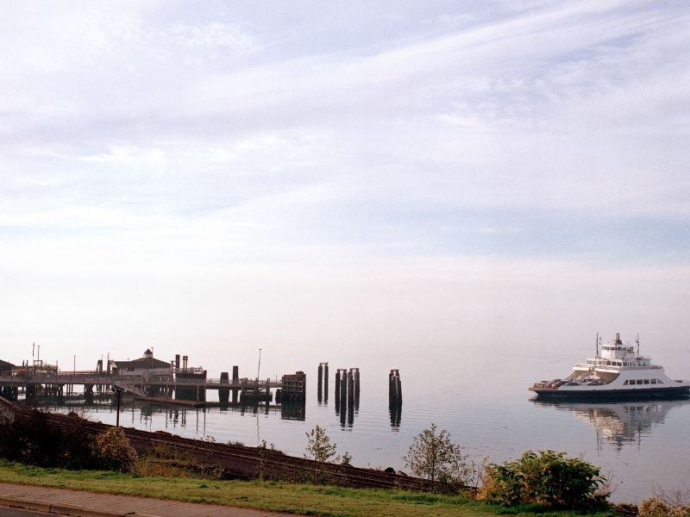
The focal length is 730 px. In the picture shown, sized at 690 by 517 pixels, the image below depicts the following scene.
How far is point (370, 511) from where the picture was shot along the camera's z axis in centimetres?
1418

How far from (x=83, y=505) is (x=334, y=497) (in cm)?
517

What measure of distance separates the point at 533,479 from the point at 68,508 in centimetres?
921

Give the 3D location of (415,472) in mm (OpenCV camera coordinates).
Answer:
(2805, 8554, 29219)

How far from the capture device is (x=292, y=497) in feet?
51.7

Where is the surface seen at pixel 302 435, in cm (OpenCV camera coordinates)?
(-417, 1729, 7144)

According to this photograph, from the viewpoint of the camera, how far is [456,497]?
1627 cm

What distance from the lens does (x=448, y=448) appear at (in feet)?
95.0

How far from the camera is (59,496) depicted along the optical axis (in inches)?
612

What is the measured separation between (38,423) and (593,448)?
56.2m

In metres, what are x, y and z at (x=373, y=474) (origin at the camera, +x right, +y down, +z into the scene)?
(1.13, 8.71, 29.52)

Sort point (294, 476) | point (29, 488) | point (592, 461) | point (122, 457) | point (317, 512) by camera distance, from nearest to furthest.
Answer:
point (317, 512) → point (29, 488) → point (122, 457) → point (294, 476) → point (592, 461)

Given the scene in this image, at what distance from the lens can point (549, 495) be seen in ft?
46.7

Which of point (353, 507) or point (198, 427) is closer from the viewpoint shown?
point (353, 507)

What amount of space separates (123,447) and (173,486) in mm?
4730

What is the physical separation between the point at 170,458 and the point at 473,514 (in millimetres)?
16437

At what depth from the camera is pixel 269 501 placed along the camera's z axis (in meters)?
15.1

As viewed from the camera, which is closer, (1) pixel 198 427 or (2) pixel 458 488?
(2) pixel 458 488

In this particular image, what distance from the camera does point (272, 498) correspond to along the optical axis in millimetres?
15430

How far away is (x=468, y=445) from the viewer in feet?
210

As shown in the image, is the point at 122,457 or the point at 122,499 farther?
the point at 122,457

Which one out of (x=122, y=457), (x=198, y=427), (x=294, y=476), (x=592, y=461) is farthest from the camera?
(x=198, y=427)

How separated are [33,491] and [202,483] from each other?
12.3 feet
